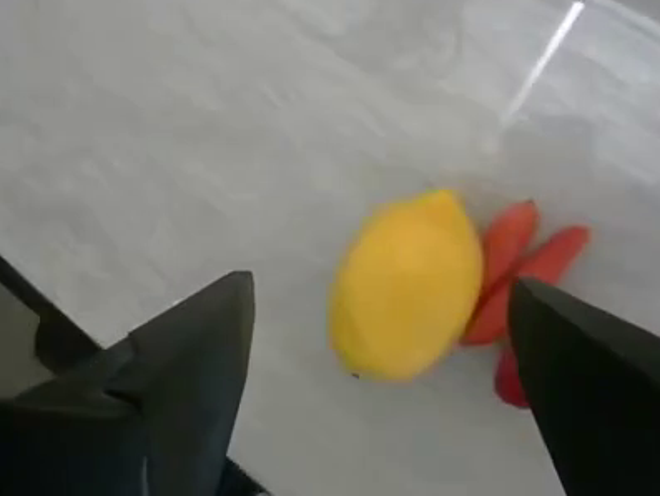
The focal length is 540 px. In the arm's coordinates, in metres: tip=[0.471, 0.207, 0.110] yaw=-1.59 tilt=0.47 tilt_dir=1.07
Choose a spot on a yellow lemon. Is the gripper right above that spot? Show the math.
Yellow lemon: at (411, 268)
Going straight down, the gripper lands at: (461, 225)
Offset right in the image ≈ -0.012 m
Offset up in the image ≈ -0.012 m
Image right, in the arm's axes = (cos(yaw), sin(yaw)) = (cos(-1.59), sin(-1.59)) = (-0.019, -1.000)
Image up, in the arm's axes = (-sin(yaw), cos(yaw)) = (1.000, -0.019)
Move = offset right · image right + offset up · image up = -0.012 · (-0.019, -1.000) + (-0.012) · (1.000, -0.019) = (-0.012, 0.012) m
Target = tip + move = (0.471, 0.207) + (-0.012, 0.012) = (0.459, 0.219) m
Distance to move = √((-0.012)² + 0.012²) = 0.017 m
Lined up (within 0.02 m)? 0.017 < 0.02, so yes
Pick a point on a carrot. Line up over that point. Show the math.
Carrot: at (544, 265)
Going straight down, the gripper lands at: (461, 225)
Offset right in the image ≈ 0.025 m
Offset up in the image ≈ -0.018 m
Image right, in the arm's axes = (cos(yaw), sin(yaw)) = (cos(-1.59), sin(-1.59)) = (-0.019, -1.000)
Image up, in the arm's axes = (-sin(yaw), cos(yaw)) = (1.000, -0.019)
Move = offset right · image right + offset up · image up = 0.025 · (-0.019, -1.000) + (-0.018) · (1.000, -0.019) = (-0.018, -0.025) m
Target = tip + move = (0.471, 0.207) + (-0.018, -0.025) = (0.453, 0.182) m
Distance to move = √((-0.018)² + (-0.025)²) = 0.031 m
Lined up before the move (within 0.02 m)? 0.031 ≥ 0.02, so no
